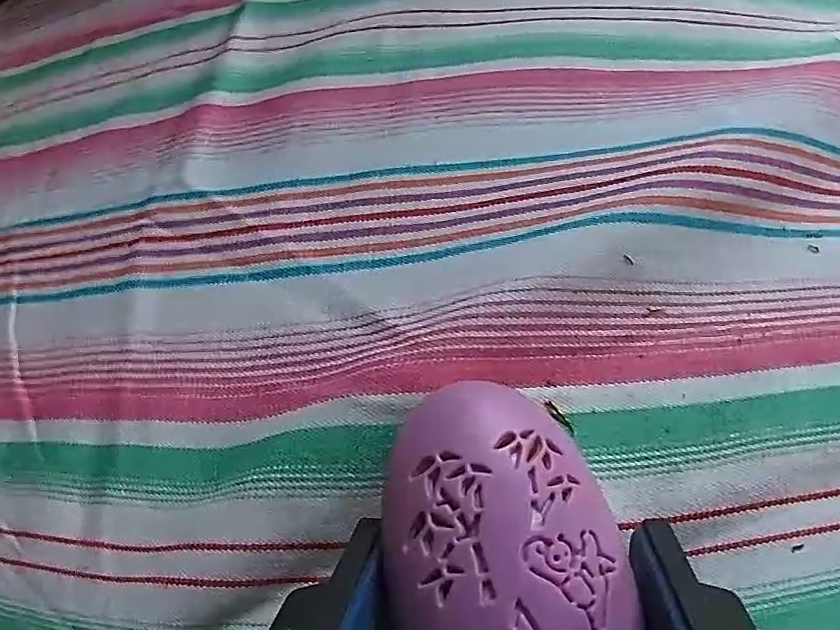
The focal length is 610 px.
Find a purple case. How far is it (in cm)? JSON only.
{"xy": [511, 588], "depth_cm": 9.6}
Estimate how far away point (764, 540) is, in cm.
11.8
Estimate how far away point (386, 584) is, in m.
0.106
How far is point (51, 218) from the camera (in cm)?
15.9
